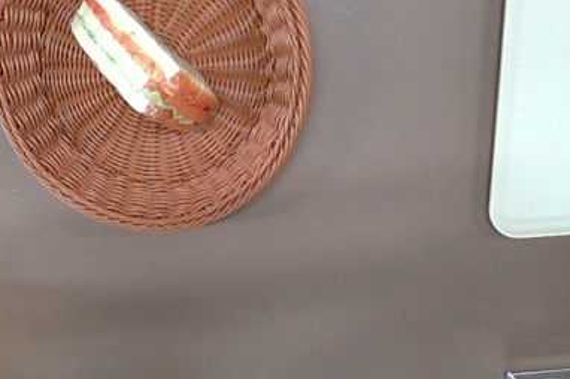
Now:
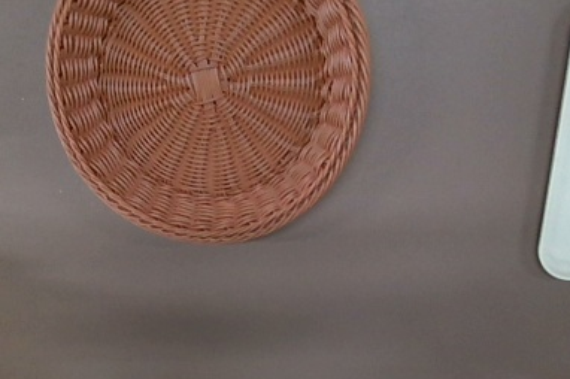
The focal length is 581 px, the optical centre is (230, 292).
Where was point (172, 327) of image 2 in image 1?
[140, 316]
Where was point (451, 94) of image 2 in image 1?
[393, 64]
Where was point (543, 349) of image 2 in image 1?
[501, 307]
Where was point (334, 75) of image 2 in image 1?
[277, 53]
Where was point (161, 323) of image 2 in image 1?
[129, 312]
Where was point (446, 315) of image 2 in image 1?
[406, 281]
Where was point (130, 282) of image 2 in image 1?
[94, 275]
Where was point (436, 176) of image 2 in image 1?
[385, 147]
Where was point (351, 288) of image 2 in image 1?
[312, 263]
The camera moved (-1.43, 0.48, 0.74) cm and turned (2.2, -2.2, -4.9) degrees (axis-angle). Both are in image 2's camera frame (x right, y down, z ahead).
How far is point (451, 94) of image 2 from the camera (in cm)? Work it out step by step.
In image 1: (393, 64)
Lens distortion: small
Without the rotation = (393, 64) rotated by (-2.2, 2.2, 4.9) degrees = (433, 102)
Parallax in x = 433 − 451 = -18 px
Pixels from centre = 433 − 230 = 203 px
Depth = (focal length × move right − pixels from centre × move ahead) / parallax = (581 × (-1.43) − 203 × 0.74) / (-18) = (-830.83 − 150.22) / (-18) = -981.05 / (-18) = 54.5 cm
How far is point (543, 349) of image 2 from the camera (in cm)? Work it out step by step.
In image 1: (501, 307)
Lens distortion: small
Without the rotation = (501, 307) rotated by (-2.2, 2.2, 4.9) degrees = (526, 354)
Parallax in x = 526 − 543 = -17 px
Pixels from centre = 526 − 230 = 296 px
Depth = (focal length × move right − pixels from centre × move ahead) / parallax = (581 × (-1.43) − 296 × 0.74) / (-17) = (-830.83 − 219.04) / (-17) = -1049.87 / (-17) = 61.8 cm
